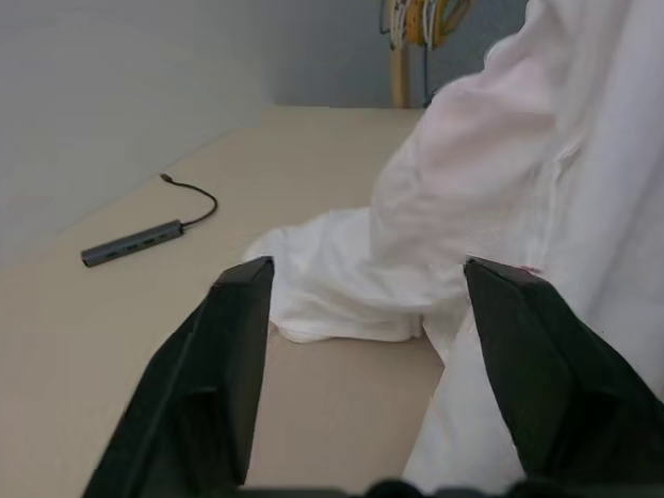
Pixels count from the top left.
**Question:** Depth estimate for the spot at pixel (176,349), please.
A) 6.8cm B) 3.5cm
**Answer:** A) 6.8cm

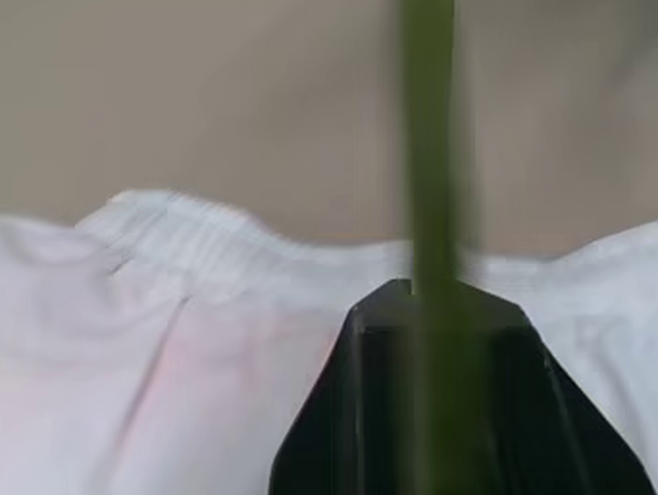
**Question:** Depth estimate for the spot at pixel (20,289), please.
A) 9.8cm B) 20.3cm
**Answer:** B) 20.3cm

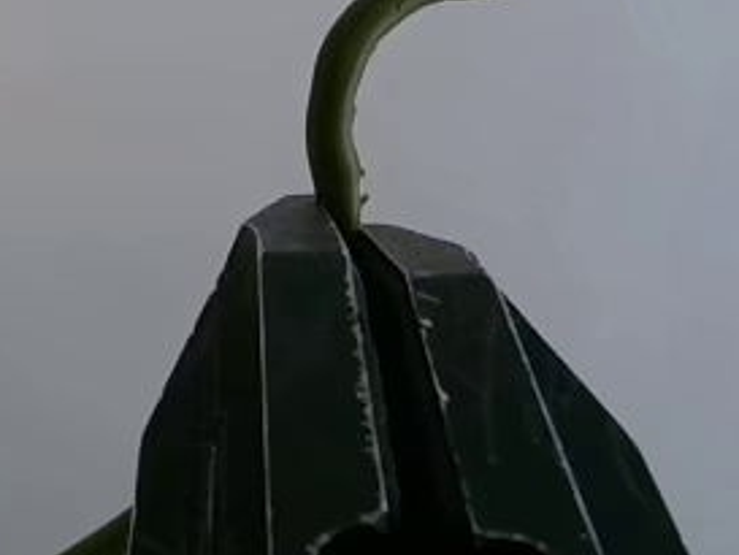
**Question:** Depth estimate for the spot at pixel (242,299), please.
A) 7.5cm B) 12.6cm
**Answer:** A) 7.5cm

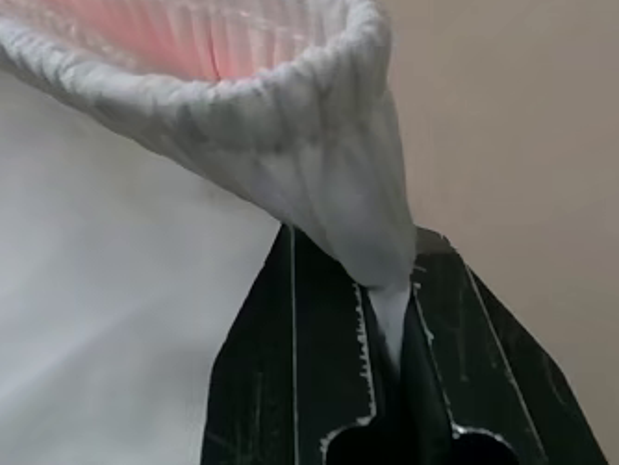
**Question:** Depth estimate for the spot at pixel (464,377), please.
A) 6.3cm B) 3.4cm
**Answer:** A) 6.3cm

